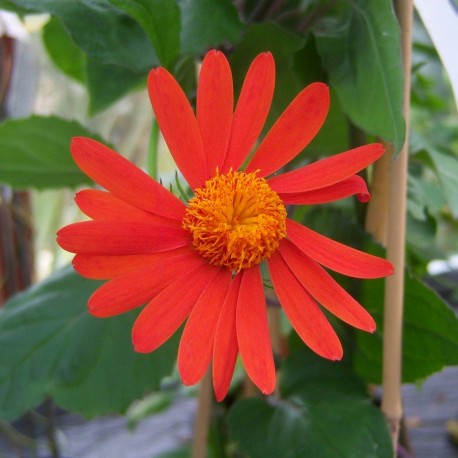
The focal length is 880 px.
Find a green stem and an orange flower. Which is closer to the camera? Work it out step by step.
Green stem: pixel (153, 150), depth ≈ 23.0 cm
Orange flower: pixel (223, 228), depth ≈ 19.2 cm
Compare the depths: 19.2 < 23.0
Closer to the camera: orange flower
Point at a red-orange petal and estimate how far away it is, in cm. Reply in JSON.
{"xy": [120, 238], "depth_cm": 17.8}
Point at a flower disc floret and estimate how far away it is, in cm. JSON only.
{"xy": [236, 220], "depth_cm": 19.6}
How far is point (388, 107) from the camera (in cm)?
20.3
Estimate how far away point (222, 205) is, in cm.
19.2
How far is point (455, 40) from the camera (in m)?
0.20
